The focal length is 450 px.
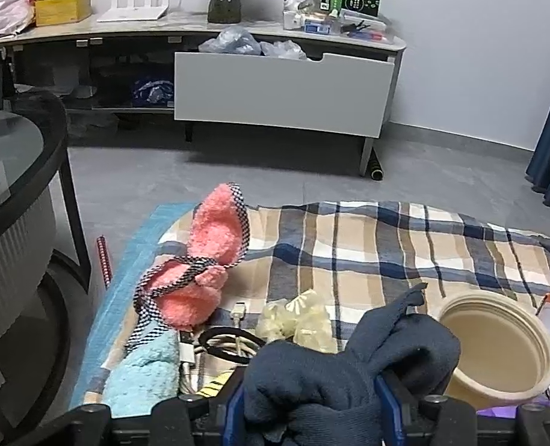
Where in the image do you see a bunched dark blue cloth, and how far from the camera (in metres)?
[346, 377], 0.114 metres

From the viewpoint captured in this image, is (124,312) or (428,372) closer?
(428,372)

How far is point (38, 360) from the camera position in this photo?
2.343 ft

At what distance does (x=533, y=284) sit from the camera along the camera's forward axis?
44.6cm

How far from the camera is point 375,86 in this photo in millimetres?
1163

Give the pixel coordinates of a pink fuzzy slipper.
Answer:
(201, 256)

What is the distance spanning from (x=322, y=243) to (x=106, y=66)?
117.5cm

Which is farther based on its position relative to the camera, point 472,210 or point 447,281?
point 472,210

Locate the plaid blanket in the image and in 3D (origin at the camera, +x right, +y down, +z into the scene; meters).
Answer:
(436, 250), at (0.180, 0.029, 0.480)

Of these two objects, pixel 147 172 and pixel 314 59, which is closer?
pixel 314 59

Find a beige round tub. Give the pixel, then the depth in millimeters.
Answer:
(496,347), 270 millimeters

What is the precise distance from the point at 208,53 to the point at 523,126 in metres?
1.301

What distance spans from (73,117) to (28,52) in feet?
0.968

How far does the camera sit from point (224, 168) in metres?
1.410

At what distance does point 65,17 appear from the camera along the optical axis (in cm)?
130.9

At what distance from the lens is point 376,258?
462 mm

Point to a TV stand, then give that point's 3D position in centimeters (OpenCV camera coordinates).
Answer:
(280, 88), at (0.9, -36.3, 117.7)

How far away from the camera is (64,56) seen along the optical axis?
1.291 m

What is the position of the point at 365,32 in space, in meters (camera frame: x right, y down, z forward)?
(0.264, -0.591, 1.276)

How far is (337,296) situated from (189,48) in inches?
41.88

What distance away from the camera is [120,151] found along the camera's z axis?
1.457 m

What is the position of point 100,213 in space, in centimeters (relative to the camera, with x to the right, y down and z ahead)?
(-48.2, -3.6, 117.8)
